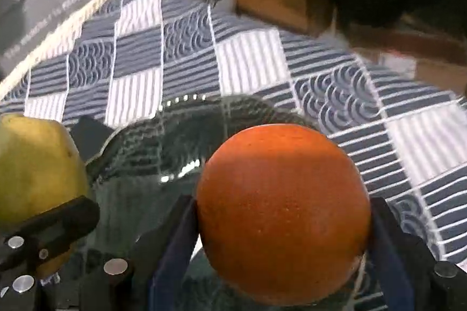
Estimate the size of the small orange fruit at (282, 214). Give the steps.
Real span: about 5.5 cm
Edges: (198, 223), (370, 206)
Apparent span = sqrt((370 - 198)^2 + (223 - 206)^2) = 173 px
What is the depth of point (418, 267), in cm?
7.2
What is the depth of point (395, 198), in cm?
24.7
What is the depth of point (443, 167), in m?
0.246
